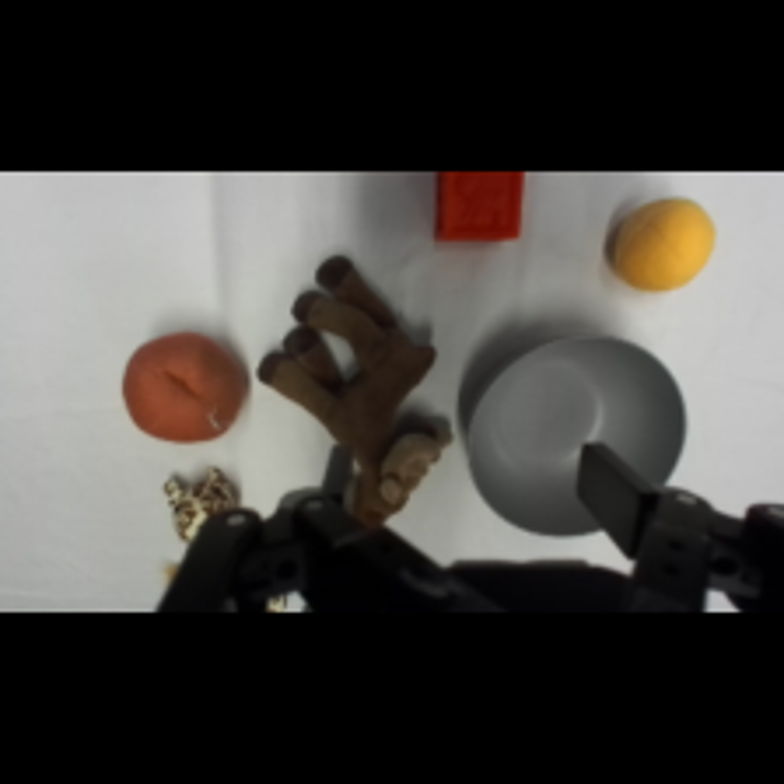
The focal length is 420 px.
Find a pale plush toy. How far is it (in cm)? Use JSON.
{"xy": [201, 498], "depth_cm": 40.4}
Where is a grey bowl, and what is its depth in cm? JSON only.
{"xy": [568, 421], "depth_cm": 40.0}
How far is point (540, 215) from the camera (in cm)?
35.1
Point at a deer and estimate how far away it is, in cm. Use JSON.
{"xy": [358, 376], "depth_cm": 34.8}
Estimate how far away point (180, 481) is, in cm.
41.7
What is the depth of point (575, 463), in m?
0.410
